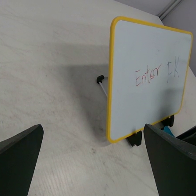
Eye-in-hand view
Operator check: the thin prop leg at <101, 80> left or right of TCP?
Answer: Going by the photo, right.
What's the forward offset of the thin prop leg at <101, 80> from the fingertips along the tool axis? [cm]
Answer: The thin prop leg at <101, 80>: 21.9 centimeters.
